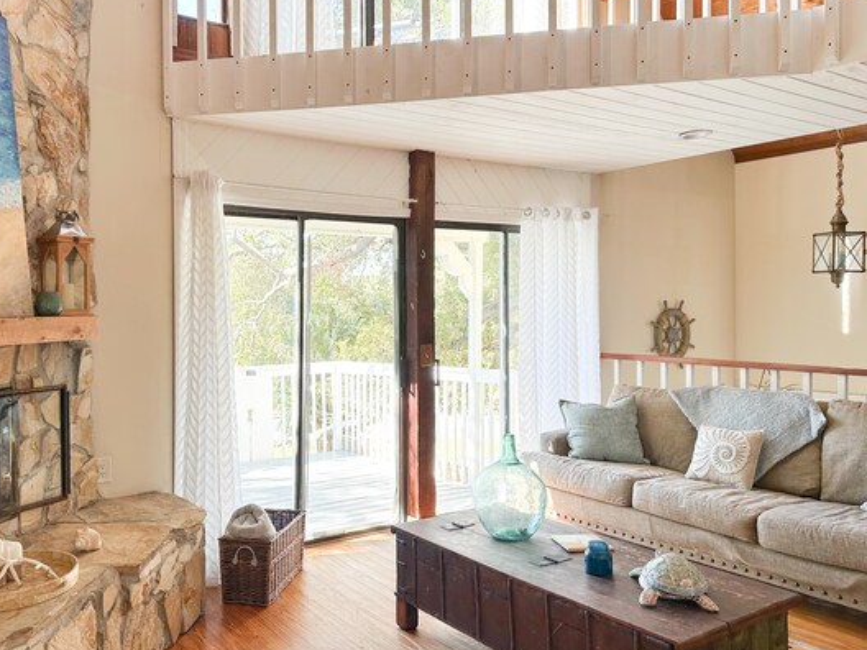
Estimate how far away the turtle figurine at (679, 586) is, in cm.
235.7
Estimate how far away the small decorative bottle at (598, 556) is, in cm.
260.5
